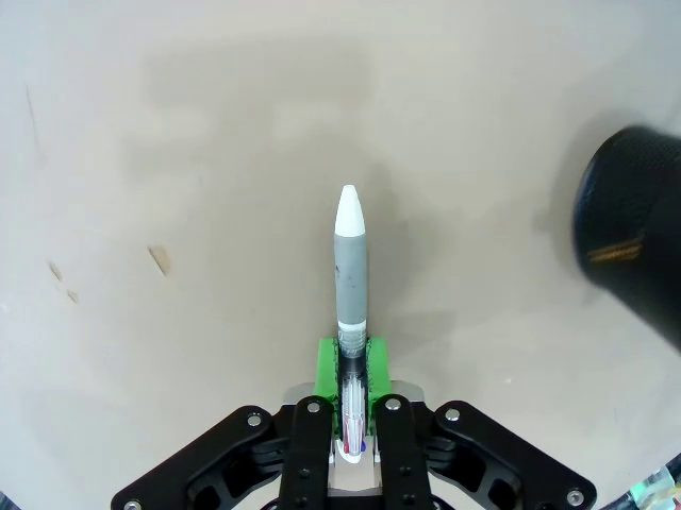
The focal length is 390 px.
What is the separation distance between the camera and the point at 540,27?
0.110 metres

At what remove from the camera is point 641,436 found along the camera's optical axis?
8.60 inches

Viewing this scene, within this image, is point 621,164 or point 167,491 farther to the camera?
point 621,164

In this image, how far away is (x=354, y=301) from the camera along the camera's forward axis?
0.423ft

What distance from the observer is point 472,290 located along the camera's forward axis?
154 mm

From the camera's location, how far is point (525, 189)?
13.7 cm

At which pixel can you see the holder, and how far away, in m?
(633, 233), 0.108 m

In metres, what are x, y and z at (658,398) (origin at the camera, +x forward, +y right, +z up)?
(0.202, 0.237, -0.103)

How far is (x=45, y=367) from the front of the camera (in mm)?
162

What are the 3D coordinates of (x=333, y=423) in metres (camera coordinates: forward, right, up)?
(0.099, -0.002, -0.045)

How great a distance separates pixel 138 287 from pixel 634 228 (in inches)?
7.59

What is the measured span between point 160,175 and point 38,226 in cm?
6.8

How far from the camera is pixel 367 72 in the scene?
0.118m

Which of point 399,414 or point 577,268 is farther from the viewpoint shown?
point 577,268

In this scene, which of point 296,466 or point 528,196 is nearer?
point 296,466

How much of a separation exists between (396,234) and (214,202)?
0.223 ft

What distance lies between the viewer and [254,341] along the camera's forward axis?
0.159 meters

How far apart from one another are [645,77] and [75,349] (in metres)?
0.298
